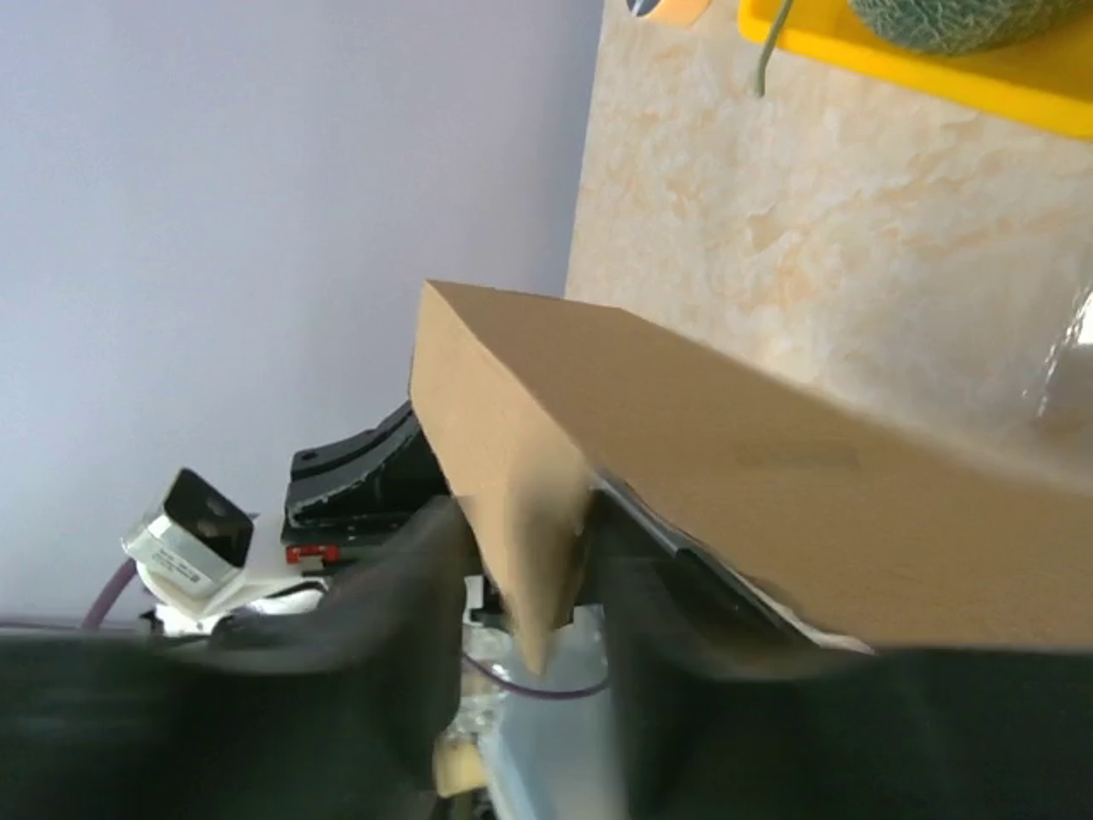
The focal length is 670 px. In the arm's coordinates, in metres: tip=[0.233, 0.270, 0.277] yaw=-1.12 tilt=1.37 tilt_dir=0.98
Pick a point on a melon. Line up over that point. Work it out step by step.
Melon: at (931, 26)
Where the gripper would land: right of the image
Offset right in the image: about -0.017 m
Offset up in the image: about 0.184 m
Image right, in the arm's axes = (cos(yaw), sin(yaw)) = (cos(-1.12), sin(-1.12)) = (0.436, -0.900)
Image up, in the arm's axes = (-sin(yaw), cos(yaw)) = (0.900, 0.436)
Move = offset right * image right + offset up * image up = -0.017 * (0.436, -0.900) + 0.184 * (0.900, 0.436) = (0.158, 0.096) m
Goal = tip + move = (0.233, 0.270) + (0.158, 0.096) = (0.391, 0.366) m
Distance to move = sqrt(0.158^2 + 0.096^2) = 0.185 m
Lined up before the move (within 0.02 m)? 0.185 >= 0.02, so no
